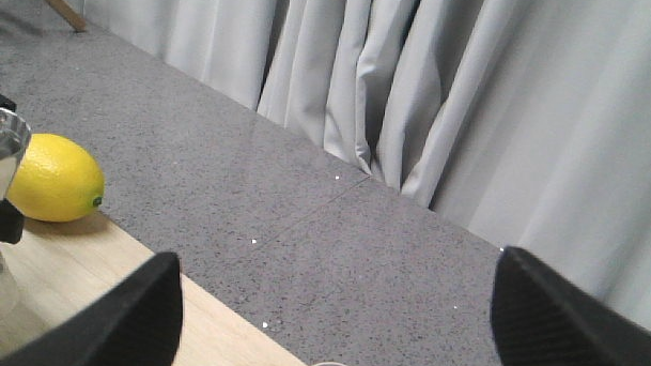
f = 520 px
the lemon L-R distance from jaws (centimetres)	21.0 to the left
